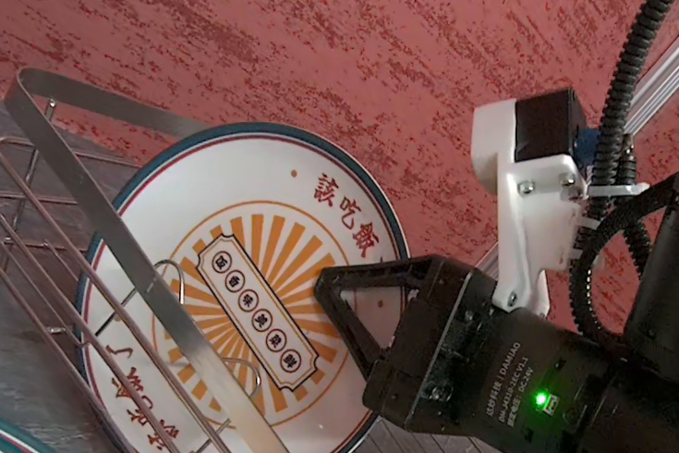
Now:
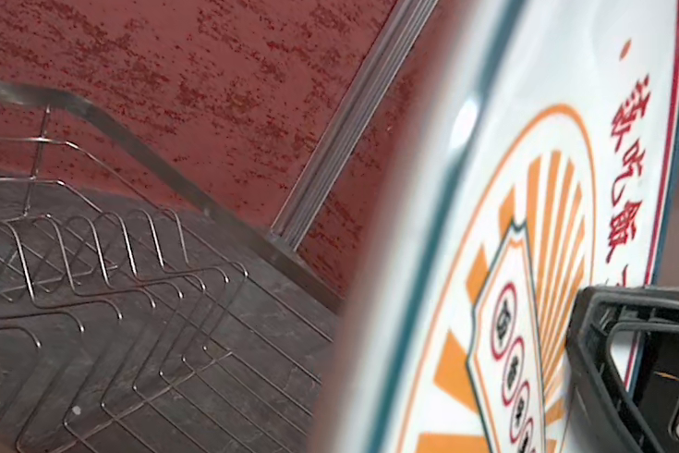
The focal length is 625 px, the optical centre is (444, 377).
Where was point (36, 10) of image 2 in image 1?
[316, 98]
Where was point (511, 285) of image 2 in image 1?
moved
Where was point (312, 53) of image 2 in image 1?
hidden
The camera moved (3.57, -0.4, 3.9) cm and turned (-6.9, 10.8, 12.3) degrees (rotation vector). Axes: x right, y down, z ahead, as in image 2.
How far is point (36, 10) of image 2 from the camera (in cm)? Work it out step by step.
Match in image 1: (316, 98)
Lens distortion: small, but non-square pixels can throw off triangulation
Depth ≈ 51.2 cm
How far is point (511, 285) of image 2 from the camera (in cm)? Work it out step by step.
Match in image 1: it moved, so can't triangulate
Depth ≈ 9.9 cm
